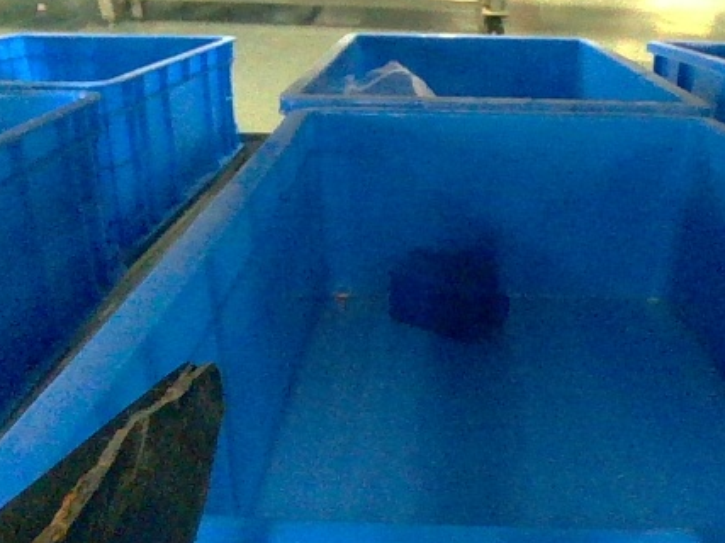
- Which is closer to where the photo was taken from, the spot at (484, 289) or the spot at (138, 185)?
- The spot at (484, 289).
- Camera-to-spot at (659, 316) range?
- 0.526 metres.
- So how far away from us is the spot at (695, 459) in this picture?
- 0.397 metres.
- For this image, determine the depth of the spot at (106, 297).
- 0.610 metres.
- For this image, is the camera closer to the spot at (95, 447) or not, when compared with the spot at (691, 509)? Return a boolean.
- True
